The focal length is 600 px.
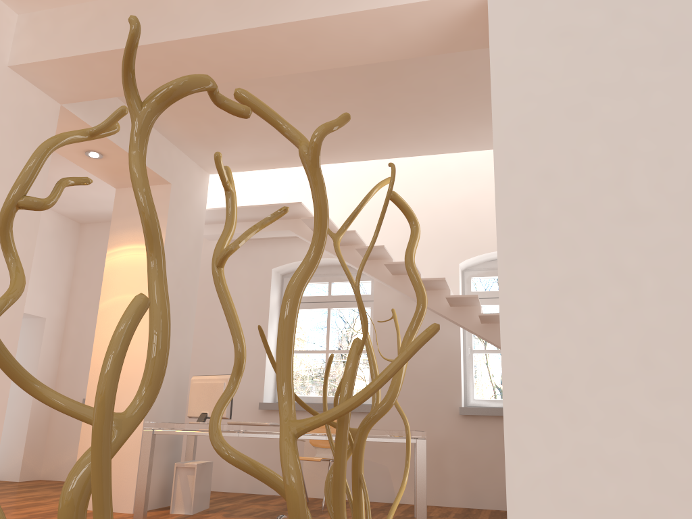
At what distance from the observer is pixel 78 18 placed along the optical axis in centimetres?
391

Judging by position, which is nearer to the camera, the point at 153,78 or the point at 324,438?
the point at 153,78

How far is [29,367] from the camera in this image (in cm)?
760

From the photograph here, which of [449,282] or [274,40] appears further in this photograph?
[449,282]

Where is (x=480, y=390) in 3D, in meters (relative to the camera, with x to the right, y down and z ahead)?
(1.88, 1.85, 8.42)

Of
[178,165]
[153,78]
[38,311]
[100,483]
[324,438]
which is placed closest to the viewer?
[100,483]

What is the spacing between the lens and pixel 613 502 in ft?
0.82

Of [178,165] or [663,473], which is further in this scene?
[178,165]

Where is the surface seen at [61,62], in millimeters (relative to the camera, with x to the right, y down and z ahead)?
(-1857, -1284, 3907)

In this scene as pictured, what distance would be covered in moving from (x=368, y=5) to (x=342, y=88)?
1.52 m

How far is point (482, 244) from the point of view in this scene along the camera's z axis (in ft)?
22.4

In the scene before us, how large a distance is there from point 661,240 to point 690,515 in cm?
12

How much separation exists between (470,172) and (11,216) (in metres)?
6.90

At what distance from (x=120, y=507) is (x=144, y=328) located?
5.02 feet

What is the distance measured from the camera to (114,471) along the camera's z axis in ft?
17.0

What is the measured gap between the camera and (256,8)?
3.54 meters

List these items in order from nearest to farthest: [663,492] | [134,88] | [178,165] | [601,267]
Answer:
[663,492] → [601,267] → [134,88] → [178,165]

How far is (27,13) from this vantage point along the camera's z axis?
406cm

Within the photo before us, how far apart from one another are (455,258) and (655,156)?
21.9 ft

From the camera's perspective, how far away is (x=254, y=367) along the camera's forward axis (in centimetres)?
716

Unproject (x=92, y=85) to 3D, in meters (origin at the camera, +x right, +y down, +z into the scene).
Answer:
(-1.76, -1.21, 4.16)

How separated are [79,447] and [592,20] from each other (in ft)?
19.4

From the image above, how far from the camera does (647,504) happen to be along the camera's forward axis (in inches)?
9.7
